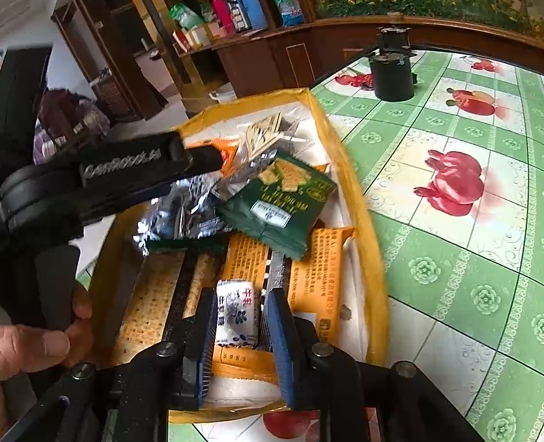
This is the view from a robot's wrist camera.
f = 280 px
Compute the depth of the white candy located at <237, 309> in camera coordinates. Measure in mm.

132 millimeters

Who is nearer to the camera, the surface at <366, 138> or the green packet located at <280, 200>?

the green packet located at <280, 200>

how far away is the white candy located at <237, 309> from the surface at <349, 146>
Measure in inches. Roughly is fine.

8 inches

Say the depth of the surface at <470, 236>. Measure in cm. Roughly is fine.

16 centimeters

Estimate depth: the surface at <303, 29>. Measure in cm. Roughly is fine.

114 centimeters

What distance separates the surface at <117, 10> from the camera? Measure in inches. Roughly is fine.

105 inches

